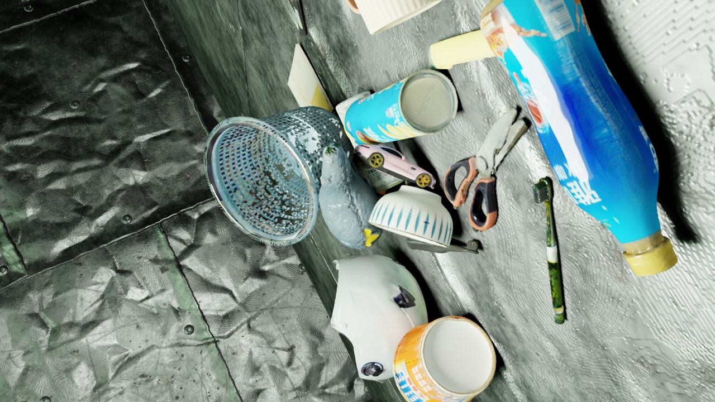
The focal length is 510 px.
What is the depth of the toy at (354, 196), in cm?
80.4
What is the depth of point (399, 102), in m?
0.609
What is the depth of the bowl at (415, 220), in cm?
71.3
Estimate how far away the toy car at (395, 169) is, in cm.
70.0
